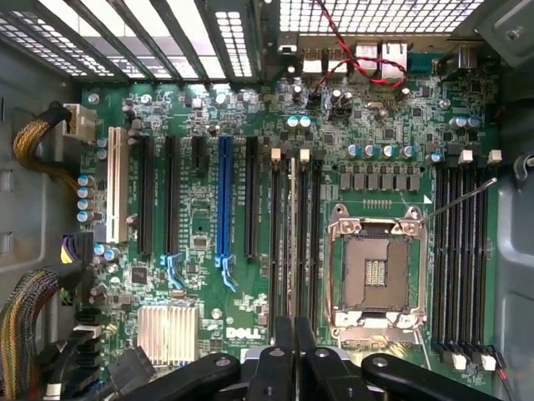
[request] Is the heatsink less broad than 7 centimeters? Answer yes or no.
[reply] yes
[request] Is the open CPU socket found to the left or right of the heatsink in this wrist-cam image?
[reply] right
